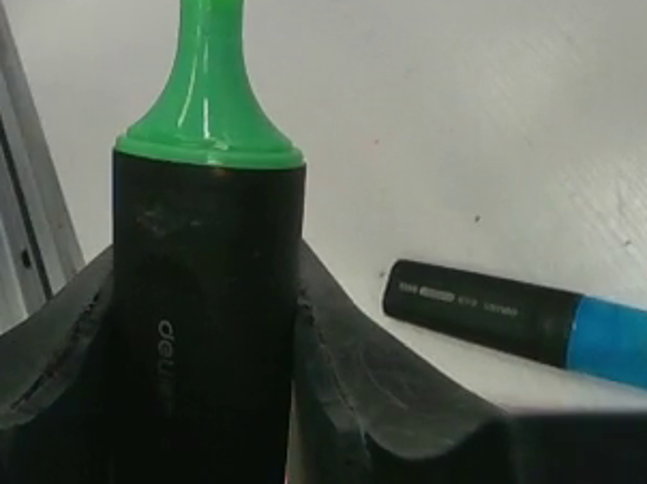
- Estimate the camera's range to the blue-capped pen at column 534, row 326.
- ~12.0 inches
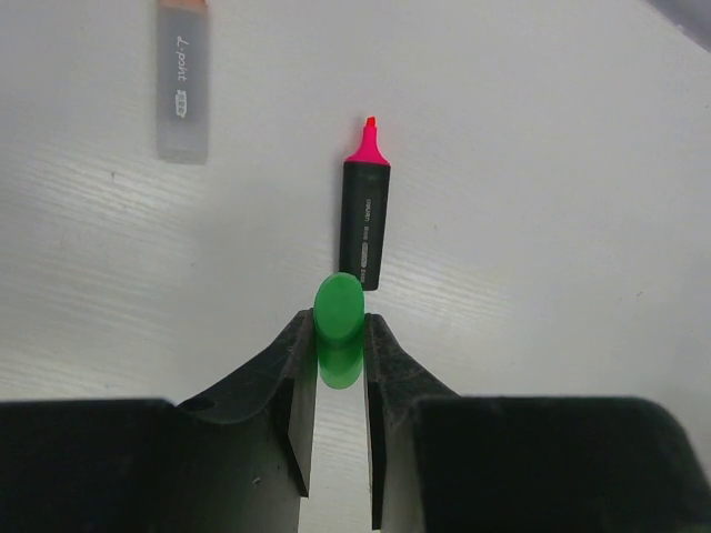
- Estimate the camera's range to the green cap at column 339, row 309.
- ~5.2 inches
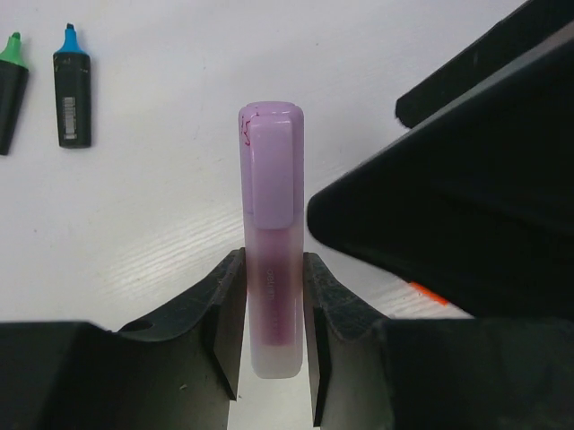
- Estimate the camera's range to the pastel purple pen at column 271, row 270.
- ~5.5 inches
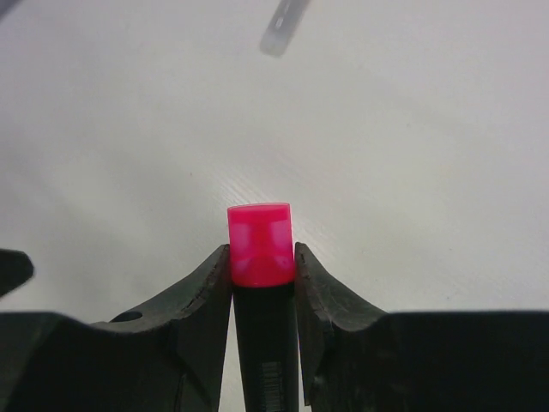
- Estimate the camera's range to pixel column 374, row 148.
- ~11.2 inches
